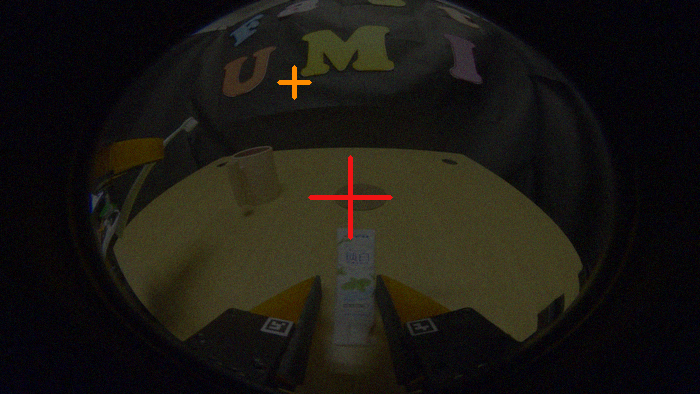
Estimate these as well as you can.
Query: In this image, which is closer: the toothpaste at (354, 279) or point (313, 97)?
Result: the toothpaste at (354, 279)
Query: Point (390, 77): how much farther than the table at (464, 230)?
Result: 24.0 cm
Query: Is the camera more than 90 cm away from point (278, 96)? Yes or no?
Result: no
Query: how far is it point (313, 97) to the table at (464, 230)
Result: 66.7 cm
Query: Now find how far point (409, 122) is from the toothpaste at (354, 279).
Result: 60.4 cm
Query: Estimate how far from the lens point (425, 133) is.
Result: 56.1 cm
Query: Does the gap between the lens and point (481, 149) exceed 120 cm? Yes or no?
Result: no
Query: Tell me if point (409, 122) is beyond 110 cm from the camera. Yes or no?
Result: no
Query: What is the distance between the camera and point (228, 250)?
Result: 18.5 cm
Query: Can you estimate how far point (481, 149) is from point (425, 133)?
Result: 25.6 cm
